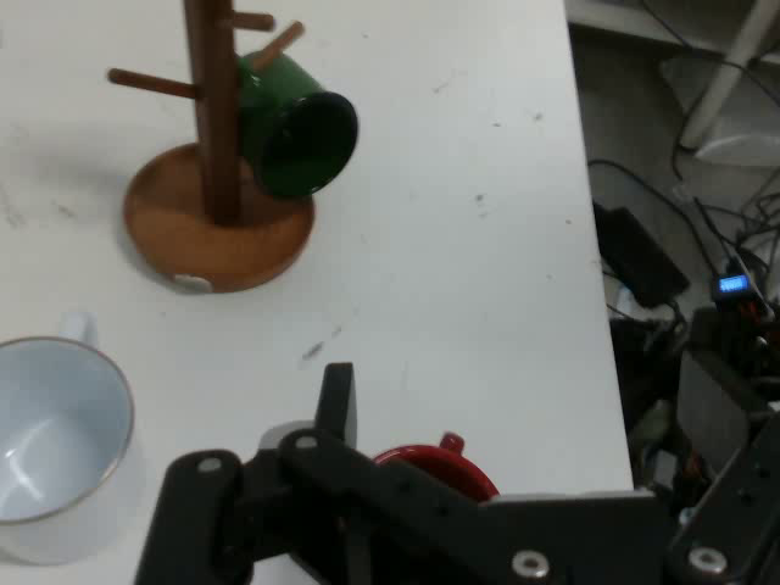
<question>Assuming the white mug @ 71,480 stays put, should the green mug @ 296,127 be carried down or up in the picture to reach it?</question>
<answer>down</answer>
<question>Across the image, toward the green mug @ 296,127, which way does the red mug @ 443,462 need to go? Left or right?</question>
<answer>left</answer>
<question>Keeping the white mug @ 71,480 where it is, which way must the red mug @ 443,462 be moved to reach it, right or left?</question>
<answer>left</answer>
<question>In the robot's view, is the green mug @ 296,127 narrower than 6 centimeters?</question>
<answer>no</answer>
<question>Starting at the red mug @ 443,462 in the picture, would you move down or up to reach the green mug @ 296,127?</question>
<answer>up</answer>
